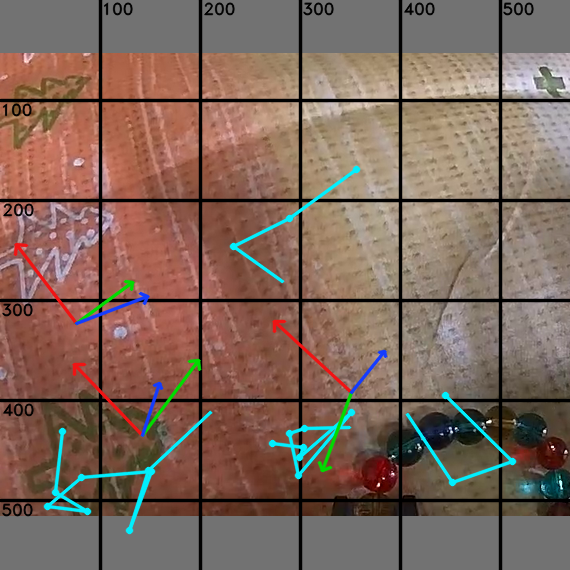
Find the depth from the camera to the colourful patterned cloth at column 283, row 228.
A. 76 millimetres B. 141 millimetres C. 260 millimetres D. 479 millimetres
B
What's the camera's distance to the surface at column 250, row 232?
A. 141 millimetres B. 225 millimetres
A
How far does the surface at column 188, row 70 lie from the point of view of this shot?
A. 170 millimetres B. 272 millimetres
A
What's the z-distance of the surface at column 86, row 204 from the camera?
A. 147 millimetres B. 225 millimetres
A
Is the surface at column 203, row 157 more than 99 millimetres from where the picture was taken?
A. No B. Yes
B
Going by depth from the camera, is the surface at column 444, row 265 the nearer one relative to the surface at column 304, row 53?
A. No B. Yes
B
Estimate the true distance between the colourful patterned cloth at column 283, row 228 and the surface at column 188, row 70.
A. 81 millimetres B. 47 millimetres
A
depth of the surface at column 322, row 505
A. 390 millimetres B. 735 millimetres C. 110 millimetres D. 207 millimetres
C
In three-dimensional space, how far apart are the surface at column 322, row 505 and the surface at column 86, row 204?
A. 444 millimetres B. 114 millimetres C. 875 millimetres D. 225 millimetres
B
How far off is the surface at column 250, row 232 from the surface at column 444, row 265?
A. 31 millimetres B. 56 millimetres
B
